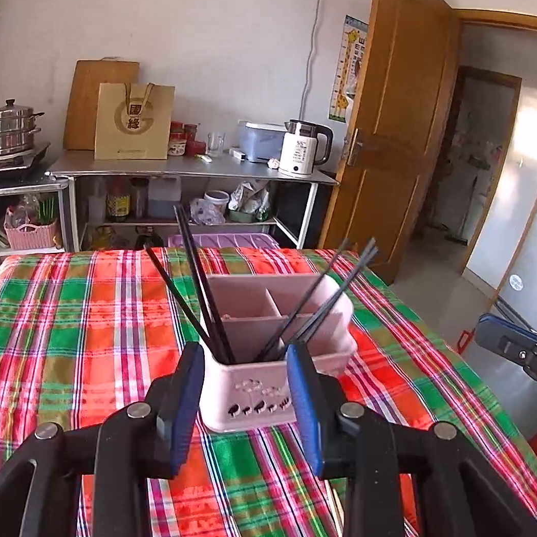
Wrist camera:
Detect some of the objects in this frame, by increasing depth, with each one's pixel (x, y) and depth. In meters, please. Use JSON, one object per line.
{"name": "pink plastic basket", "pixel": [245, 395], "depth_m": 0.284}
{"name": "pink plastic basket", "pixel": [26, 236], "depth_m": 0.971}
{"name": "beige paper bag", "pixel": [133, 121], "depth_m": 1.094}
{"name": "wooden cutting board", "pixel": [80, 131], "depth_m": 1.201}
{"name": "white electric kettle", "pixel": [298, 158], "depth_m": 1.238}
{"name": "blue-gray plastic container", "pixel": [260, 143], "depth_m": 1.386}
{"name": "pink plastic basket", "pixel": [259, 240], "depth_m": 1.589}

